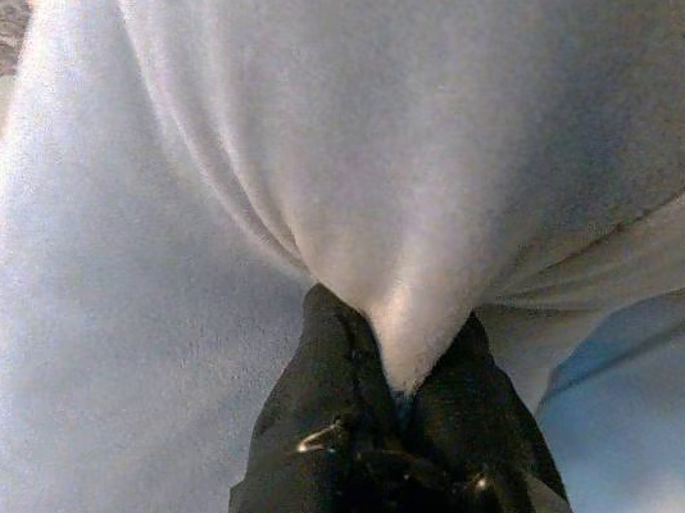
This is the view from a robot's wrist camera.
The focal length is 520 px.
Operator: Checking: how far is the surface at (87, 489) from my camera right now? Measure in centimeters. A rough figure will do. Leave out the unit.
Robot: 13
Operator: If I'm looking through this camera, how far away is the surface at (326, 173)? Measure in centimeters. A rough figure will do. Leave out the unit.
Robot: 7
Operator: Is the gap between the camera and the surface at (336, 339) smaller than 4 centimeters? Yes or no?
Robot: No.
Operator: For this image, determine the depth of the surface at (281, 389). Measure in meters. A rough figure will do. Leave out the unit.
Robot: 0.07
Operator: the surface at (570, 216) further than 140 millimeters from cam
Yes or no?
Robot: No.
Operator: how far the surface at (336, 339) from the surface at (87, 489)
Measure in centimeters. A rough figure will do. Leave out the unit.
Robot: 10
